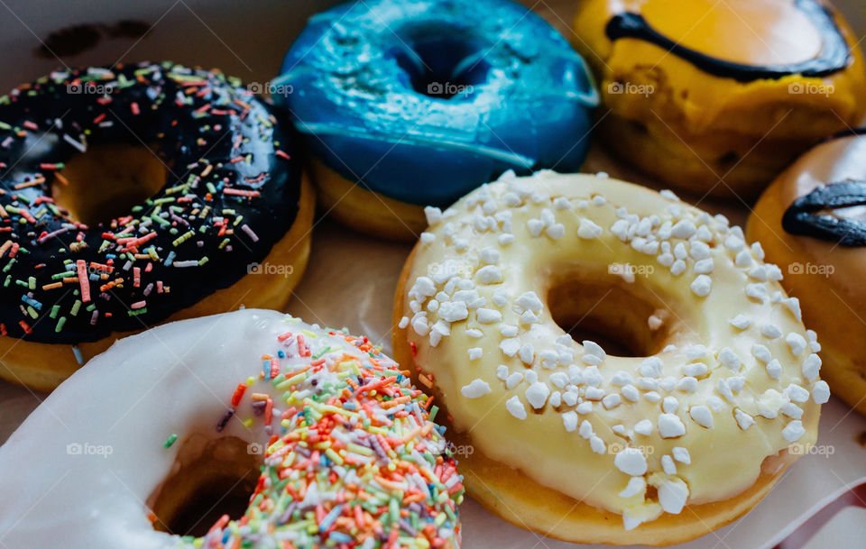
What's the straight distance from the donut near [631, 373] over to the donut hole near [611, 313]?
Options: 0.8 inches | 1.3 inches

1.3 inches

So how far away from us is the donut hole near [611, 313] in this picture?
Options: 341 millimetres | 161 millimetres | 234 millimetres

234 millimetres

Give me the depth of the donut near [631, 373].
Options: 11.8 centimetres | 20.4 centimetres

20.4 centimetres

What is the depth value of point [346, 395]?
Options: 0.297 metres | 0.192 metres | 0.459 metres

0.192 metres

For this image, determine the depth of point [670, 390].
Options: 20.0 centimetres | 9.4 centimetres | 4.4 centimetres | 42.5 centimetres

20.0 centimetres

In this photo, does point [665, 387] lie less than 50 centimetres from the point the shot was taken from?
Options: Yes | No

Yes

